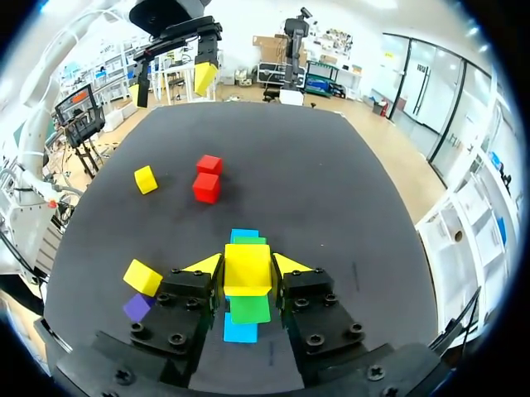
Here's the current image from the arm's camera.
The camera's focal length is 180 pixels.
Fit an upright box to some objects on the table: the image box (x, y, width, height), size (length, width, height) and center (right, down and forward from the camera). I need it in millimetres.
- red cube: [192, 173, 28, 31], [32, 30, 30], [-82, -12, 243] mm

